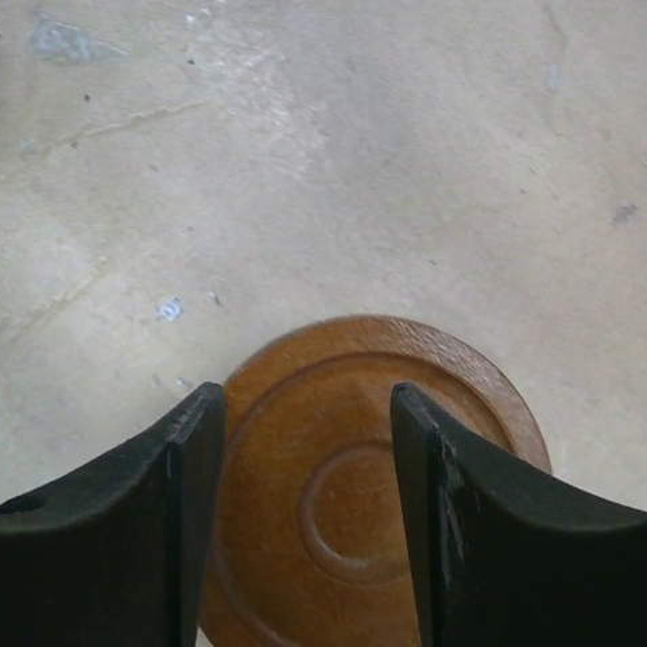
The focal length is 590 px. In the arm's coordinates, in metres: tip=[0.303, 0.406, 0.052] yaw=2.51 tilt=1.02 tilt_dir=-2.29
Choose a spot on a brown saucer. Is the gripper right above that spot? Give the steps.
Brown saucer: at (309, 569)
Where the gripper would land: (301, 393)
Gap right in the picture ≈ 0.002 m
Gap up in the picture ≈ -0.049 m
Picture right, in the arm's axes = (cos(yaw), sin(yaw)) = (cos(2.51), sin(2.51)) = (-0.807, 0.590)
Picture up, in the arm's axes = (-sin(yaw), cos(yaw)) = (-0.590, -0.807)
Move = gap right × picture right + gap up × picture up = 0.002 × (-0.807, 0.590) + (-0.049) × (-0.590, -0.807) = (0.027, 0.041) m
Goal = tip + move = (0.303, 0.406) + (0.027, 0.041) = (0.330, 0.447) m
Distance to move = √(0.027² + 0.041²) = 0.049 m
Lined up (within 0.02 m)? 0.049 ≥ 0.02, so no
